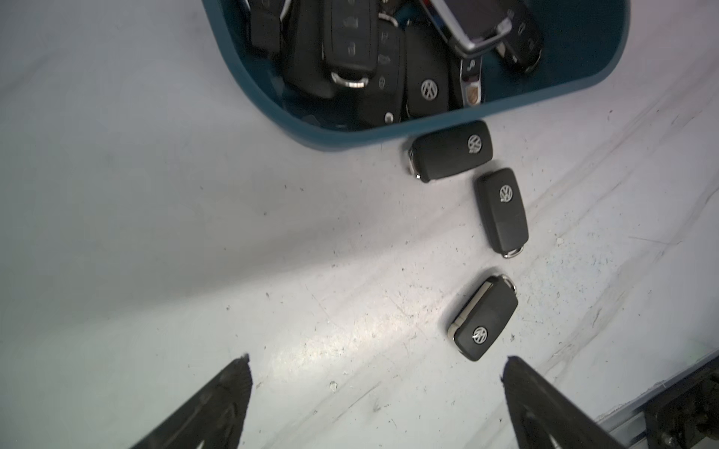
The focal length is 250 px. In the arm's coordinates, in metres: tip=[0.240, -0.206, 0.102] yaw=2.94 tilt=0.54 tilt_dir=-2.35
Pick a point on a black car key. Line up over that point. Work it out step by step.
Black car key: pixel (498, 189)
Going straight down, the gripper lands at: (327, 298)
Gap right in the picture: about 0.131 m
Gap up in the picture: about 0.073 m
Picture right, in the arm's axes = (cos(yaw), sin(yaw)) = (cos(2.94), sin(2.94)) = (-0.980, 0.200)
Picture up, in the arm's axes = (-sin(yaw), cos(yaw)) = (-0.200, -0.980)
Move = gap right * picture right + gap up * picture up = 0.131 * (-0.980, 0.200) + 0.073 * (-0.200, -0.980) = (-0.143, -0.045) m
New position = tip + move = (0.240, -0.206) + (-0.143, -0.045) = (0.097, -0.251) m
Distance to move = sqrt((-0.143)^2 + (-0.045)^2) = 0.150 m
Lined up before the move (within 0.02 m)? 0.150 >= 0.02, so no
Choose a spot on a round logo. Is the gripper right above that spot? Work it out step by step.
Round logo: pixel (480, 332)
Going straight down, the gripper lands at: (327, 298)
Gap right in the picture: about 0.118 m
Gap up in the picture: about -0.032 m
Picture right, in the arm's axes = (cos(yaw), sin(yaw)) = (cos(2.94), sin(2.94)) = (-0.980, 0.200)
Picture up, in the arm's axes = (-sin(yaw), cos(yaw)) = (-0.200, -0.980)
Move = gap right * picture right + gap up * picture up = 0.118 * (-0.980, 0.200) + (-0.032) * (-0.200, -0.980) = (-0.109, 0.055) m
New position = tip + move = (0.240, -0.206) + (-0.109, 0.055) = (0.131, -0.151) m
Distance to move = sqrt((-0.109)^2 + 0.055^2) = 0.122 m
Lined up (within 0.02 m)? 0.122 >= 0.02, so no
